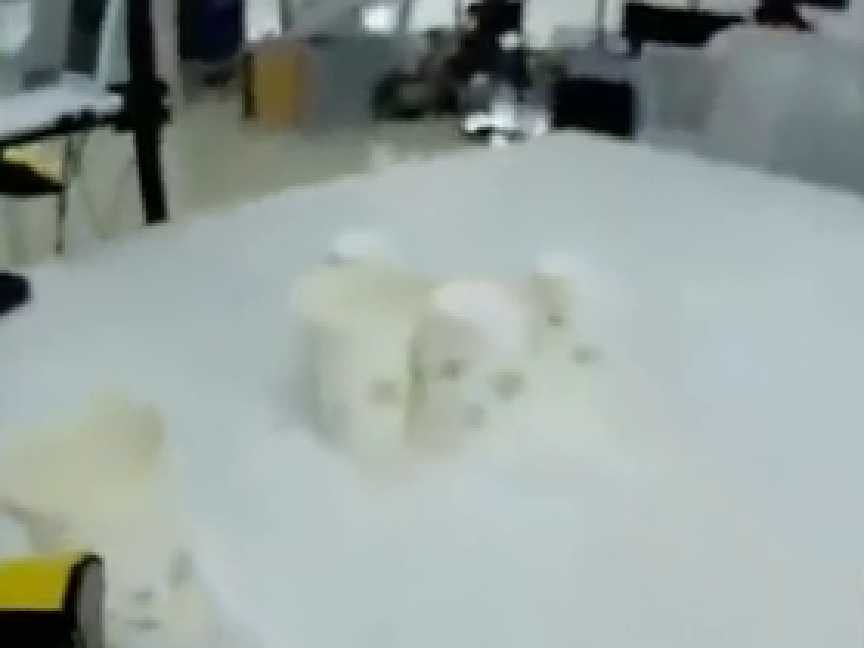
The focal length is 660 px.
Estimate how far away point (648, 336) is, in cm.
48.6
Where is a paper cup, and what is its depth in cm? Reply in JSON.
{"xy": [469, 361], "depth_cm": 32.2}
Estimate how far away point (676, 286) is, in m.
0.580
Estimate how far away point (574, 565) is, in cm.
27.6
